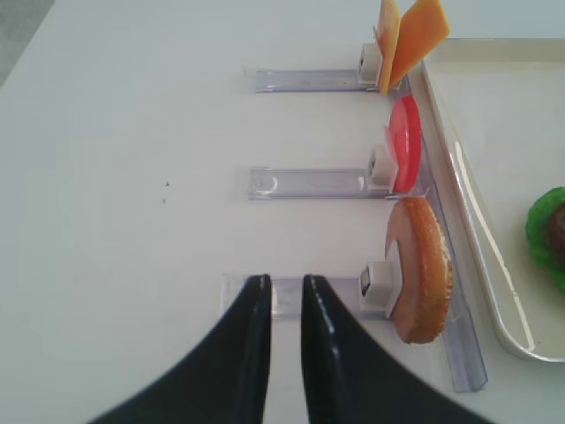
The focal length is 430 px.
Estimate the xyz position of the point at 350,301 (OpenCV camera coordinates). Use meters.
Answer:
(0.052, 0.083, 0.335)

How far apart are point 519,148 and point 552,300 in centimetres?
15.6

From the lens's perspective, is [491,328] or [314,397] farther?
[491,328]

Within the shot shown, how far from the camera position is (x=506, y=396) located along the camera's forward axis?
295mm

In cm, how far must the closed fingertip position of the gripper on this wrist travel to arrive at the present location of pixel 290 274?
23.2

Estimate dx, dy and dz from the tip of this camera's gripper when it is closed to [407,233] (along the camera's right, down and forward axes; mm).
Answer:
(77, -3, 151)

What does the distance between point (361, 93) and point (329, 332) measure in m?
0.424

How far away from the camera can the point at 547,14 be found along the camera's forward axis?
21.57 inches

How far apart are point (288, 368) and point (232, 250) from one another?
0.105 meters

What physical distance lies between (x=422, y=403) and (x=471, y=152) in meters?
0.402

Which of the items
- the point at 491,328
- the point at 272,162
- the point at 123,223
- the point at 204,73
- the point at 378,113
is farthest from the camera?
the point at 204,73

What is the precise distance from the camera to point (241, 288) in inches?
13.44

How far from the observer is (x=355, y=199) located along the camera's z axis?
1.298ft

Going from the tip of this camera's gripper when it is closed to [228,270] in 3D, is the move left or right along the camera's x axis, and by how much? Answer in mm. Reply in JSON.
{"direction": "left", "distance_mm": 46}

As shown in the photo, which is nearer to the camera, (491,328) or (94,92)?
(491,328)

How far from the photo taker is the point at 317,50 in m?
0.527

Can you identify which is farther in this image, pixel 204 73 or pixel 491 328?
pixel 204 73

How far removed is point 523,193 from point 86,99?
45.5cm

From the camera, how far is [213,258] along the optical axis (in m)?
0.359

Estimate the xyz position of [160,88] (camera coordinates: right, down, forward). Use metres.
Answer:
(-0.140, -0.118, 0.492)

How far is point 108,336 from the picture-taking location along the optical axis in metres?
0.321

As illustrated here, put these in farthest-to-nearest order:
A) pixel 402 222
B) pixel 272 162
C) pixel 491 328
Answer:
pixel 272 162 > pixel 491 328 > pixel 402 222

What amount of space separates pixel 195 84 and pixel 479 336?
0.379 m

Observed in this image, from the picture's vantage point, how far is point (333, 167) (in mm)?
418

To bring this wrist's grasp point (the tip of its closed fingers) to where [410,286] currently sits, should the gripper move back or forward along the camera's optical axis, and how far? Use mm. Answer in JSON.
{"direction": "forward", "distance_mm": 143}

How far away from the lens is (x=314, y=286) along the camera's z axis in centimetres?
10.7

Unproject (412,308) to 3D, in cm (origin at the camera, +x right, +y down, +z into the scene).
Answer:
(7.7, 6.9, 25.9)
